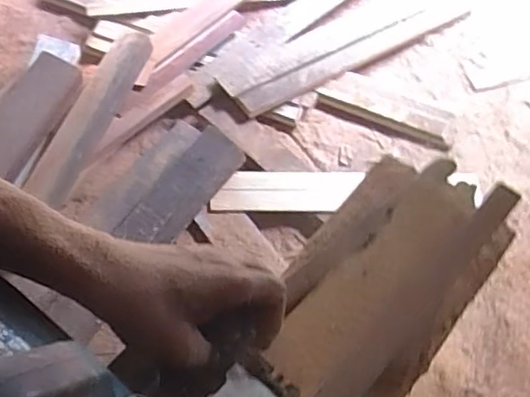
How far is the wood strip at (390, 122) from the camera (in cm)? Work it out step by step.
Opposite edges: (315, 99), (449, 147)
Physical size ≈ 37.1 cm
Size in pixels = sqrt((449 - 315)^2 + (147 - 99)^2) = 142 px
Focal length ≈ 570 px
Depth = focal length * physical size / size in pixels = 570 * 37.1 / 142 = 148.9 cm
